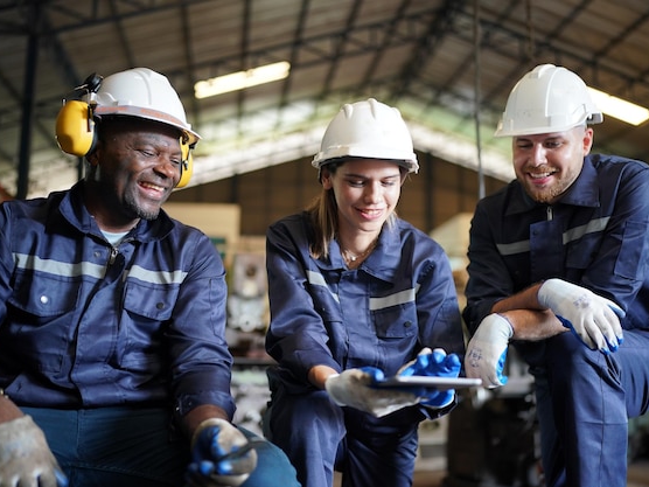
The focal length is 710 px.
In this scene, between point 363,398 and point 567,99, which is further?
point 567,99

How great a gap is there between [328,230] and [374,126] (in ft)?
1.21

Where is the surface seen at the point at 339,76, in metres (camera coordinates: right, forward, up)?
(0.34, 16.45, 3.84)

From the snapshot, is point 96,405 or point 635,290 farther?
point 635,290

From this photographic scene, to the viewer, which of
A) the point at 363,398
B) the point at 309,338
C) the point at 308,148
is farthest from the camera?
the point at 308,148

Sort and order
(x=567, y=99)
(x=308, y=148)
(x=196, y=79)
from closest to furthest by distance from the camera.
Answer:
(x=567, y=99)
(x=196, y=79)
(x=308, y=148)

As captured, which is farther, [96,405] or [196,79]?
[196,79]

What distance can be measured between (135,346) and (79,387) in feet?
0.59

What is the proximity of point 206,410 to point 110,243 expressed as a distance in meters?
0.58

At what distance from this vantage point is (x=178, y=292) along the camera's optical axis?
6.63 feet

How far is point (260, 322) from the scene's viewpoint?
17.5 ft

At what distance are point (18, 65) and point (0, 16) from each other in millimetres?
1415

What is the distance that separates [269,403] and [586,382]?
0.98 metres

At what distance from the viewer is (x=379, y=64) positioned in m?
16.6

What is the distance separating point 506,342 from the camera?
2.18 metres

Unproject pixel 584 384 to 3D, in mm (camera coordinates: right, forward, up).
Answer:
(760, 2084, -413)

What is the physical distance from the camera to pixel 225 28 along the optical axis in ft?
38.7

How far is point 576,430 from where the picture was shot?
6.73 feet

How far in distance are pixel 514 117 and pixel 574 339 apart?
2.85ft

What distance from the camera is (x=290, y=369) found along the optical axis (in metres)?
2.11

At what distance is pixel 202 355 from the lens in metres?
1.93

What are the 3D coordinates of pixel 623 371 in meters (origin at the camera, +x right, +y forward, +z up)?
(0.96, 2.29, -0.41)

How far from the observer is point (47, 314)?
1.88 meters
